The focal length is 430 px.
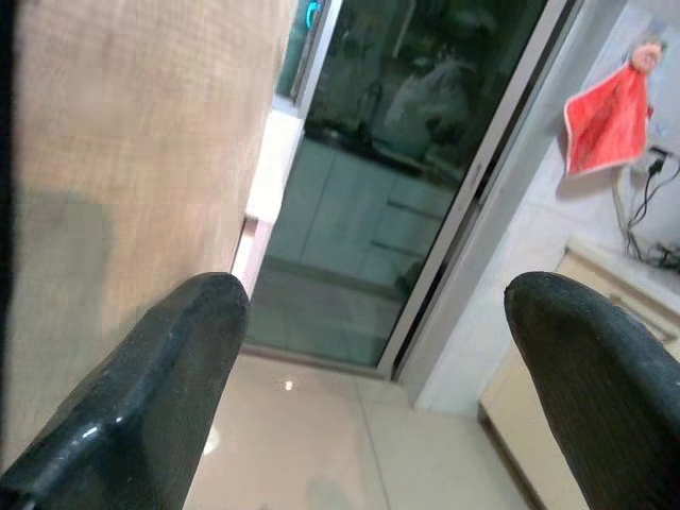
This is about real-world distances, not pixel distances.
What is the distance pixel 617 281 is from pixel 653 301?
10.1 centimetres

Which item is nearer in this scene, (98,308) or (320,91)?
(98,308)

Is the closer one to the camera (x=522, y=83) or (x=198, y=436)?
(x=198, y=436)

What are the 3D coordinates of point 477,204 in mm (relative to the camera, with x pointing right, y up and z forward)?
(405, 153, 1285)

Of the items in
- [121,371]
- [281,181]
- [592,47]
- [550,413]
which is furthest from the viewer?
[592,47]

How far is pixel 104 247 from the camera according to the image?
8.9 cm

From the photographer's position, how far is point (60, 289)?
84mm

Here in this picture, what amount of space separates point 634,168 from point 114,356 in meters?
1.384

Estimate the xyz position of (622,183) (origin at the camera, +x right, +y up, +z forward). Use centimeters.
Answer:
(76.2, 19.7, 116.4)

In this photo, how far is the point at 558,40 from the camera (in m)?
1.106

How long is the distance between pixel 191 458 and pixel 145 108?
65 millimetres

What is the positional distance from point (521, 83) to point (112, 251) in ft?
4.188

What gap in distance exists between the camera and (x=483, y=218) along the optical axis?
4.173ft

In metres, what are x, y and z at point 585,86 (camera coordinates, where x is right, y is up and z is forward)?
(0.606, 0.419, 1.062)

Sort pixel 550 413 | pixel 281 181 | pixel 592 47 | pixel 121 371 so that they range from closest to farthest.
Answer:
1. pixel 121 371
2. pixel 550 413
3. pixel 281 181
4. pixel 592 47

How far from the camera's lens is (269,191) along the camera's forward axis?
0.627 m

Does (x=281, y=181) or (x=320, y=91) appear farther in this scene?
(x=320, y=91)

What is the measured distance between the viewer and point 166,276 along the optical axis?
4.18 inches

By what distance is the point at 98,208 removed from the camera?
83 mm

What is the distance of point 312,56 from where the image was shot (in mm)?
979

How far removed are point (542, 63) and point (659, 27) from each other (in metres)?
0.250

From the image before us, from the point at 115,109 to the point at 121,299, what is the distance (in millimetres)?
43

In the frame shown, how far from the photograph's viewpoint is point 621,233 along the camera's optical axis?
1.227 meters
